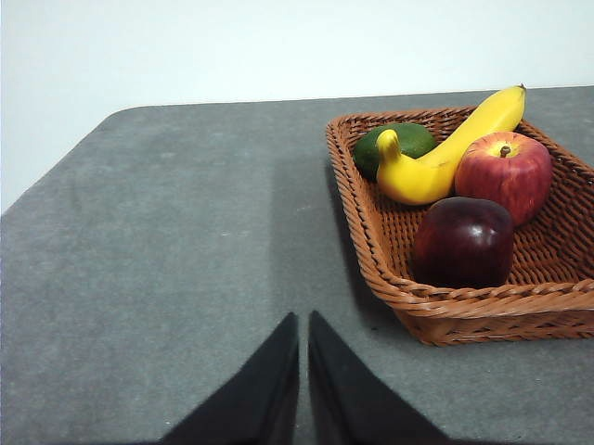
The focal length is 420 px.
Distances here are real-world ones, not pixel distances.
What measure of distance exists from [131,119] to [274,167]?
0.310 metres

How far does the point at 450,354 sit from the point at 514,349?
1.56 inches

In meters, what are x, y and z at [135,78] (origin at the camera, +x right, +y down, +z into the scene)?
(-0.269, -0.231, 0.674)

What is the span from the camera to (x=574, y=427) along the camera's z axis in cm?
21.5

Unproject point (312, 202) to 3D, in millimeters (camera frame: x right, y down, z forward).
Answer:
(8, -20, 416)

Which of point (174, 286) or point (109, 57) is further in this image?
point (109, 57)

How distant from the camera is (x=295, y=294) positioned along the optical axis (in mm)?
304

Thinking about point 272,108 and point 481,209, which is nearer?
point 481,209

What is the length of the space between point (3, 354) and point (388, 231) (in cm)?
28.5

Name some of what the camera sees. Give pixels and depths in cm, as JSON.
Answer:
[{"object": "rough woven wicker basket", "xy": [483, 311], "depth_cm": 20.8}]

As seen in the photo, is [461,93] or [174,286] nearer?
[174,286]

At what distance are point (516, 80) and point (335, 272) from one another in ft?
1.902

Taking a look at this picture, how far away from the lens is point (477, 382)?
24.0 cm

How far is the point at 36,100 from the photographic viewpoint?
683 millimetres

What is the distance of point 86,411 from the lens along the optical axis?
0.760 ft

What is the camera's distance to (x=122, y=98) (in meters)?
0.690

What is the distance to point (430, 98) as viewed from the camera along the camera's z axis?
69.1 cm

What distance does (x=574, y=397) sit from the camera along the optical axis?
229mm
